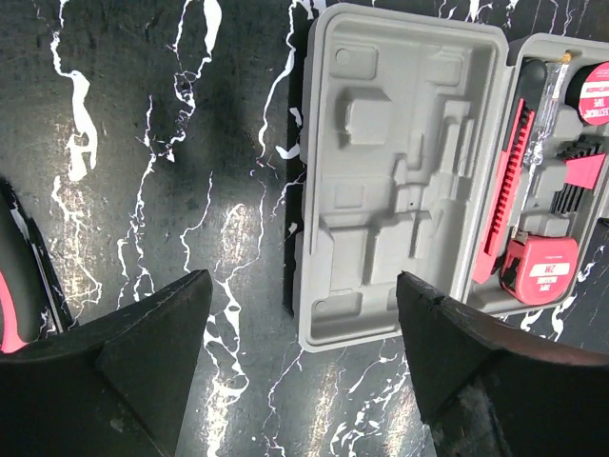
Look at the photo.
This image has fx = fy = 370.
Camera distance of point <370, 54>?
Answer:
209 mm.
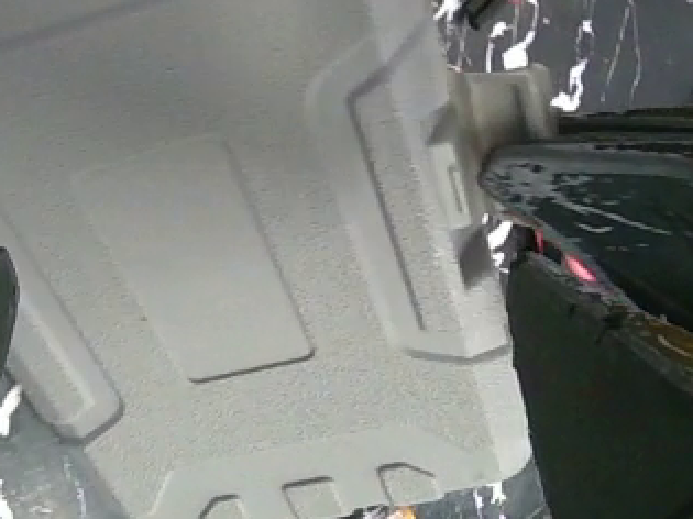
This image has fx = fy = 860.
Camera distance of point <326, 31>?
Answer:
151 mm.
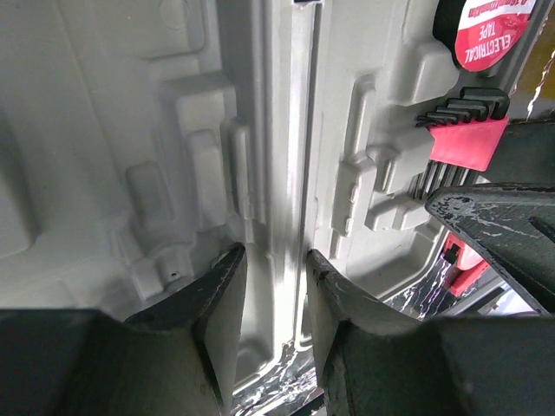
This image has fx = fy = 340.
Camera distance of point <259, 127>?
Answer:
103 mm.
